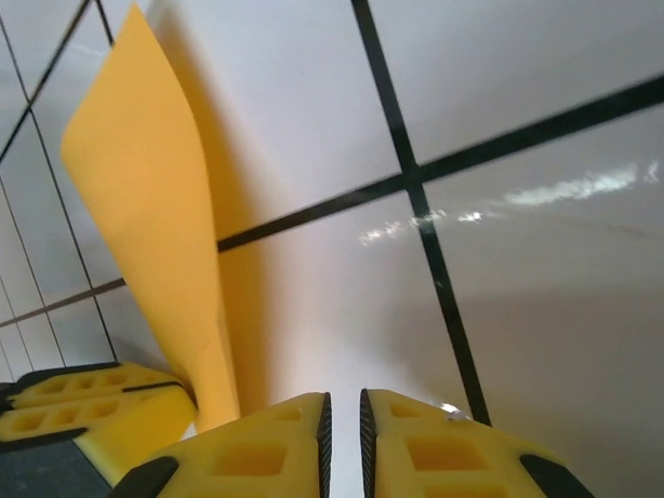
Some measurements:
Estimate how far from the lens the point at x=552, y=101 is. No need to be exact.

7 cm

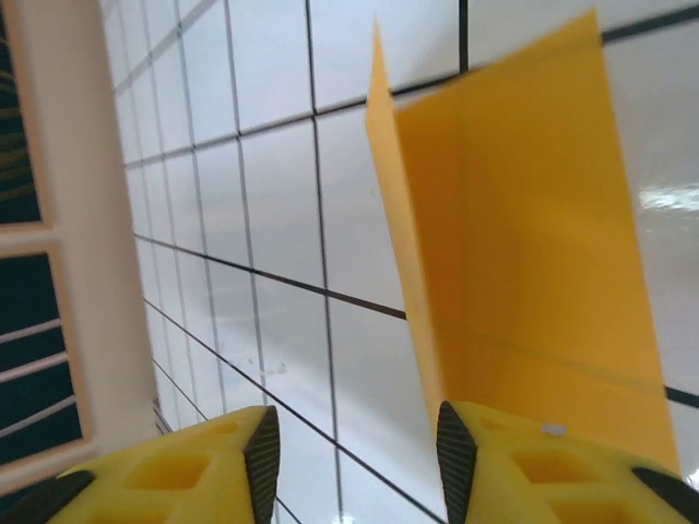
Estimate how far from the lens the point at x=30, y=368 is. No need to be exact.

63 cm

